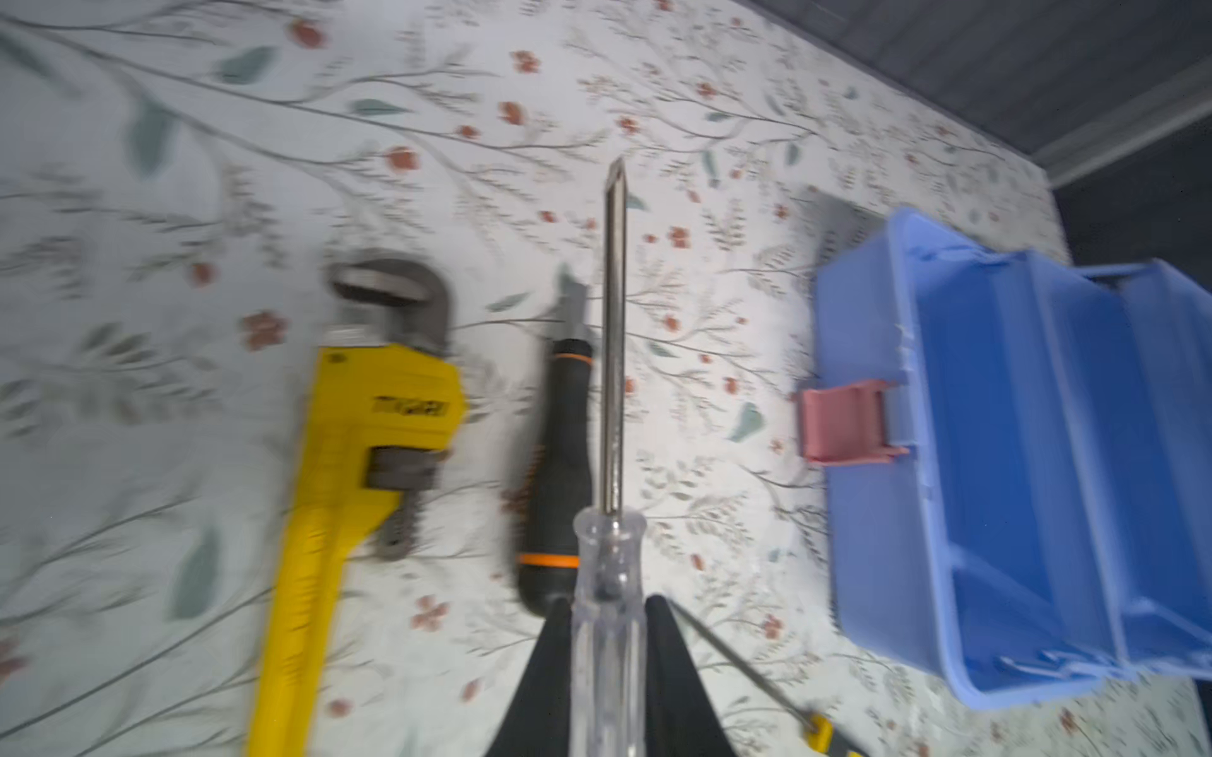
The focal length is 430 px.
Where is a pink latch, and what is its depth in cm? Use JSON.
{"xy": [839, 414], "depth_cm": 27.7}
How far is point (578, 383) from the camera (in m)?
0.212
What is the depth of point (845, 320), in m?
0.297
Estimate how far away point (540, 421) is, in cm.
22.5
